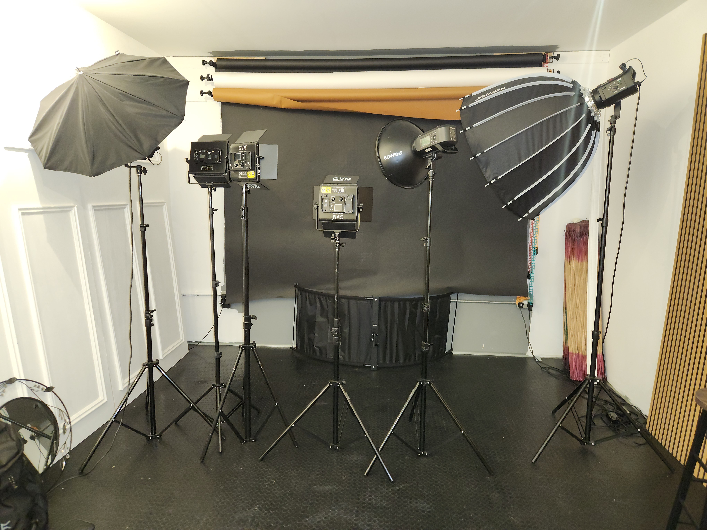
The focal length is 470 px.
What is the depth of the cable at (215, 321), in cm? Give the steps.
Edges: (222, 307), (195, 346)
Real span ~ 44.5 cm
Span in the image = sqrt((222 - 195)**2 + (346 - 307)**2) = 47 px
Depth = focal length * real span / span in the image = 470 * 44.5 / 47 = 445.0 cm
